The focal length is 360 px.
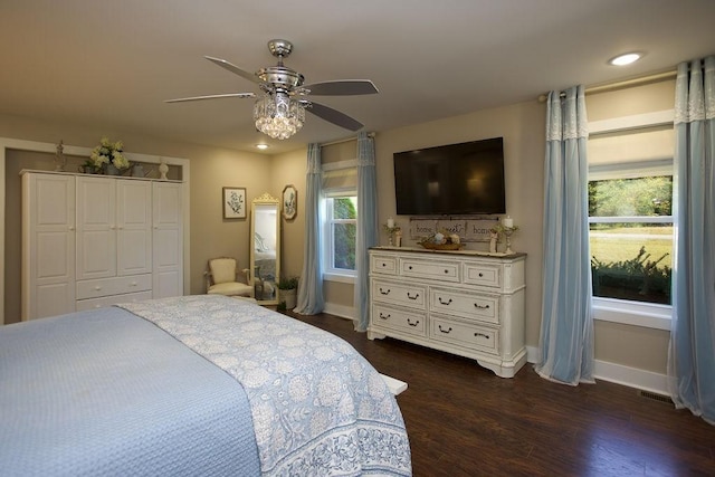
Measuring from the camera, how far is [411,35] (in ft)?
7.06

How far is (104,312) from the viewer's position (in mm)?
2312

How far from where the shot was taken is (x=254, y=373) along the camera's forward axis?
138 centimetres

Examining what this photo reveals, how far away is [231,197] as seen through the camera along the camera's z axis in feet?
17.8

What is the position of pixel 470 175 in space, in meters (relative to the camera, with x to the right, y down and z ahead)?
(1.16, -0.64, 3.64)

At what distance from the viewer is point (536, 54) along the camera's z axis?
2414mm

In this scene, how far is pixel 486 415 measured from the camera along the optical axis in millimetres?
2525

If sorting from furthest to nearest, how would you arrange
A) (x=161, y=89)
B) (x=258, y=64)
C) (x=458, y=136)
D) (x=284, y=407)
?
1. (x=458, y=136)
2. (x=161, y=89)
3. (x=258, y=64)
4. (x=284, y=407)

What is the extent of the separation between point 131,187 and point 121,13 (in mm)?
2531

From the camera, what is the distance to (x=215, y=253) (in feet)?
17.3

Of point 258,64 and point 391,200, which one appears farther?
point 391,200

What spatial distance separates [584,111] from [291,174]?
3.97 m

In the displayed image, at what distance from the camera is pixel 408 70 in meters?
2.68

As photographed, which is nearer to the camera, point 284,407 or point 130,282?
point 284,407

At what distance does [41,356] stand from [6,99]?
304 cm

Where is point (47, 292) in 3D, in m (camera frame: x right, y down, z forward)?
(-3.08, 0.53, 3.54)

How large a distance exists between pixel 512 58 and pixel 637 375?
270 centimetres

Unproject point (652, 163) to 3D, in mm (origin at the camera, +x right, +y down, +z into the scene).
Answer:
(2389, -605, 2879)

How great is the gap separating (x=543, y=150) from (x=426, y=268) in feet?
5.15

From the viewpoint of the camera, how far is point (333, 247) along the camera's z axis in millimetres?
5344

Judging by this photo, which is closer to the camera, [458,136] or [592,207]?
[592,207]

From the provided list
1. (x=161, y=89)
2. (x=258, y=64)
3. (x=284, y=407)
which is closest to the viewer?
(x=284, y=407)

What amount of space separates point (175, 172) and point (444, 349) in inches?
162
